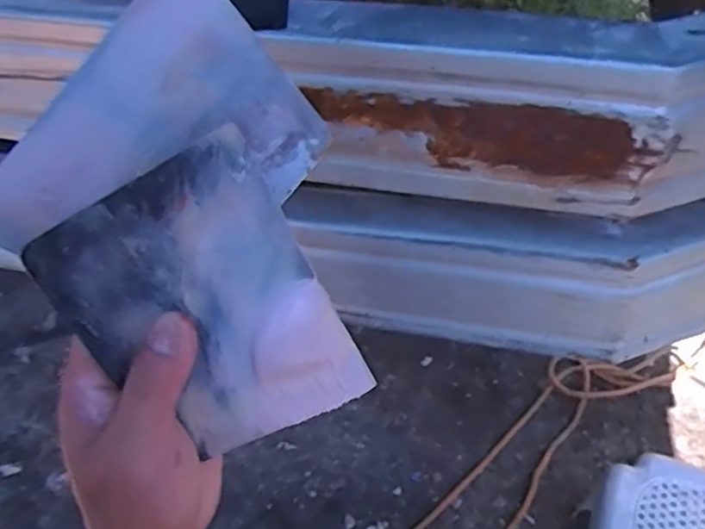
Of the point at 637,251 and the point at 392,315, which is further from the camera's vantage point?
the point at 392,315

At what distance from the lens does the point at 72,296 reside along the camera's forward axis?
26.6cm

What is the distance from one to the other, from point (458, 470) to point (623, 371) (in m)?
0.422

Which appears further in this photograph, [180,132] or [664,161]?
[664,161]

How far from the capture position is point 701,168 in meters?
0.371

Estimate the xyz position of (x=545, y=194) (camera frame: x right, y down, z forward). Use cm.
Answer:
(11.3, -4.1, 38.8)

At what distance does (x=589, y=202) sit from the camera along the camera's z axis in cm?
38.2

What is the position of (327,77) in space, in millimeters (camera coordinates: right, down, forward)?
(-14, -104, 367)

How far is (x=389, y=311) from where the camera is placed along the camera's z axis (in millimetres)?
491

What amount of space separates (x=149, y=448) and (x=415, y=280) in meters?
0.248

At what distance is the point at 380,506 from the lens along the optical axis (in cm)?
110.8

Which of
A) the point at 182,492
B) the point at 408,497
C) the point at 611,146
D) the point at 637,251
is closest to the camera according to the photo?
the point at 182,492

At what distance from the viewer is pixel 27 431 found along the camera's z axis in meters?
1.214

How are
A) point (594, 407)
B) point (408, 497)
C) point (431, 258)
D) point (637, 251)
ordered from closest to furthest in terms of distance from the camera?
point (637, 251) < point (431, 258) < point (408, 497) < point (594, 407)

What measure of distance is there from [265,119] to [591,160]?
0.618 feet

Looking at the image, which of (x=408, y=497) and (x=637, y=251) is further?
(x=408, y=497)

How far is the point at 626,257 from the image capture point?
39.7 centimetres

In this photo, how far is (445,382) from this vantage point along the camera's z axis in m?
1.296

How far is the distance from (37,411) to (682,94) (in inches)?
48.62

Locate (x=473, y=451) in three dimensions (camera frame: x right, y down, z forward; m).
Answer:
(0.219, 0.337, 1.190)

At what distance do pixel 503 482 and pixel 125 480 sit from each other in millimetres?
987

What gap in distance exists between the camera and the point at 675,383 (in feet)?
4.318

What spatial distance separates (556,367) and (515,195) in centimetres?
96.9
